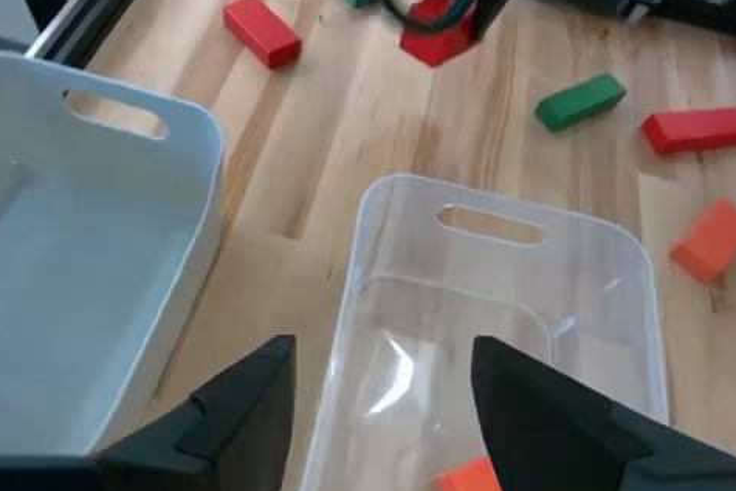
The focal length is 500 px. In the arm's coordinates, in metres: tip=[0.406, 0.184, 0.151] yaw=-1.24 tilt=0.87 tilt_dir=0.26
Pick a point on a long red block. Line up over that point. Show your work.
Long red block: at (704, 132)
Going straight down, the gripper lands at: (342, 472)
Error right in the picture ≈ 0.273 m
Error up in the picture ≈ 0.245 m
Picture right, in the arm's axes = (cos(yaw), sin(yaw)) = (cos(-1.24), sin(-1.24)) = (0.325, -0.946)
Picture up, in the arm's axes = (-sin(yaw), cos(yaw)) = (0.946, 0.325)
Move = error right × picture right + error up × picture up = 0.273 × (0.325, -0.946) + 0.245 × (0.946, 0.325) = (0.320, -0.179) m
Goal = tip + move = (0.406, 0.184) + (0.320, -0.179) = (0.726, 0.005) m
Length of the move = √(0.320² + (-0.179)²) = 0.367 m
Lined up before moving (within 0.02 m)? 0.367 ≥ 0.02, so no
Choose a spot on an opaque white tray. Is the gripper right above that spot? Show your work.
Opaque white tray: at (182, 163)
Going straight down, the gripper lands at: (342, 472)
Error right in the picture ≈ -0.093 m
Error up in the picture ≈ 0.148 m
Picture right, in the arm's axes = (cos(yaw), sin(yaw)) = (cos(-1.24), sin(-1.24)) = (0.325, -0.946)
Picture up, in the arm's axes = (-sin(yaw), cos(yaw)) = (0.946, 0.325)
Move = error right × picture right + error up × picture up = -0.093 × (0.325, -0.946) + 0.148 × (0.946, 0.325) = (0.110, 0.136) m
Goal = tip + move = (0.406, 0.184) + (0.110, 0.136) = (0.516, 0.320) m
Length of the move = √(0.110² + 0.136²) = 0.175 m
Lined up (within 0.02 m)? 0.175 ≥ 0.02, so no
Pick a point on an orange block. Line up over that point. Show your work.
Orange block: at (711, 240)
Going straight down, the gripper lands at: (342, 472)
Error right in the picture ≈ 0.243 m
Error up in the picture ≈ 0.145 m
Picture right, in the arm's axes = (cos(yaw), sin(yaw)) = (cos(-1.24), sin(-1.24)) = (0.325, -0.946)
Picture up, in the arm's axes = (-sin(yaw), cos(yaw)) = (0.946, 0.325)
Move = error right × picture right + error up × picture up = 0.243 × (0.325, -0.946) + 0.145 × (0.946, 0.325) = (0.216, -0.183) m
Goal = tip + move = (0.406, 0.184) + (0.216, -0.183) = (0.622, 0.001) m
Length of the move = √(0.216² + (-0.183)²) = 0.283 m
Lined up before moving (within 0.02 m)? 0.283 ≥ 0.02, so no
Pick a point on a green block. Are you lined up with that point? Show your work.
Green block: at (580, 103)
Going straight down, the gripper lands at: (342, 472)
Error right in the picture ≈ 0.177 m
Error up in the picture ≈ 0.262 m
Picture right, in the arm's axes = (cos(yaw), sin(yaw)) = (cos(-1.24), sin(-1.24)) = (0.325, -0.946)
Picture up, in the arm's axes = (-sin(yaw), cos(yaw)) = (0.946, 0.325)
Move = error right × picture right + error up × picture up = 0.177 × (0.325, -0.946) + 0.262 × (0.946, 0.325) = (0.305, -0.082) m
Goal = tip + move = (0.406, 0.184) + (0.305, -0.082) = (0.711, 0.102) m
Length of the move = √(0.305² + (-0.082)²) = 0.316 m
Lined up (within 0.02 m)? 0.316 ≥ 0.02, so no
